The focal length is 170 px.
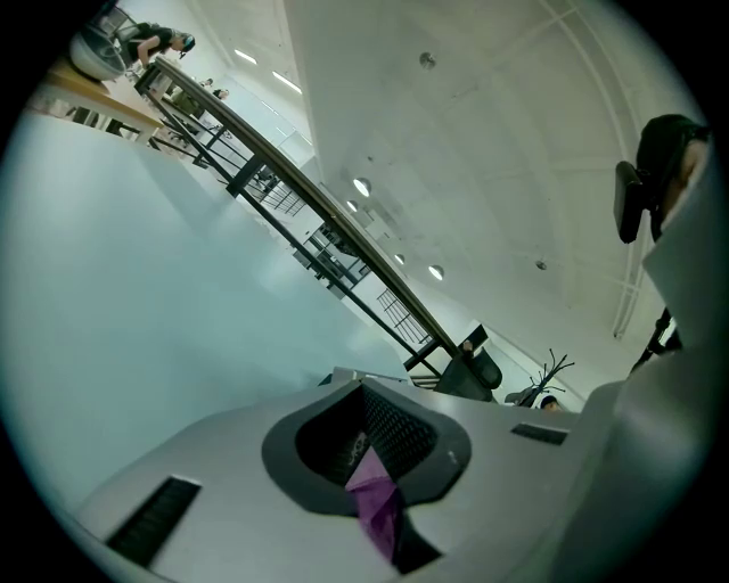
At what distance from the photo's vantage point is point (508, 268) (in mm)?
3269

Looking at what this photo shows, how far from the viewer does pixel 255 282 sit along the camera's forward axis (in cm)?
32.2

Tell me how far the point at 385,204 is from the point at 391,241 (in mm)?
1602

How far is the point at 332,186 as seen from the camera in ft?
21.224

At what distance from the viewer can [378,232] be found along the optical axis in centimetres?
641.7

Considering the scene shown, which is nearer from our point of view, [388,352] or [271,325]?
[271,325]

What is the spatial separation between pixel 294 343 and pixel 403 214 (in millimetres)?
5526

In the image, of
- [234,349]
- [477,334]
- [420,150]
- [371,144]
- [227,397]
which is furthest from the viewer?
[477,334]

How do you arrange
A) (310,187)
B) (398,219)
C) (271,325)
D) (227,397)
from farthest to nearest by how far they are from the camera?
(398,219) → (310,187) → (271,325) → (227,397)

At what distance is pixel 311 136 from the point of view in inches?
112.61

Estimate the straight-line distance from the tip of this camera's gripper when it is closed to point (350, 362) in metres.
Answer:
0.315

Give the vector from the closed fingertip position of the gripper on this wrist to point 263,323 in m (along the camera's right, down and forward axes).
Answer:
(-0.174, 0.001, 0.150)

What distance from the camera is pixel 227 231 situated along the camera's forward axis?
1.160 ft

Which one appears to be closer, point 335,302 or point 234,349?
point 234,349

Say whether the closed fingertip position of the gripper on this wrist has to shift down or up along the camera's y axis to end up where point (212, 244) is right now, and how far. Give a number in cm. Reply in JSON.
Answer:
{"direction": "up", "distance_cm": 14.8}

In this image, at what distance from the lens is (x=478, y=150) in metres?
2.021

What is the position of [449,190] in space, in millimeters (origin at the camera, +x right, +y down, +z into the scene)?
(1836, -2169, 3168)

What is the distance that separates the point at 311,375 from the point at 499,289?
5.170 metres

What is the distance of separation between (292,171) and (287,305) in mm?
630

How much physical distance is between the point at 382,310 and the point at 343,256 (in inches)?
122.65

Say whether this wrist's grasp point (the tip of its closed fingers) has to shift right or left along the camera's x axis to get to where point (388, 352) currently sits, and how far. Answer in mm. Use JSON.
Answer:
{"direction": "right", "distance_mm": 105}

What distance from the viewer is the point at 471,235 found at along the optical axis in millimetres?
3604

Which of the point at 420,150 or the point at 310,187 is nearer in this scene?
the point at 310,187

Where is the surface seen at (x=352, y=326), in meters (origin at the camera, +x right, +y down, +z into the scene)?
(-0.042, 0.130, 0.632)

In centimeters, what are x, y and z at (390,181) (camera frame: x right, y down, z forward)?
(72.6, -303.9, 425.3)

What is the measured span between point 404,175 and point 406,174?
0.054 meters

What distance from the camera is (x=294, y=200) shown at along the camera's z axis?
18.089 ft
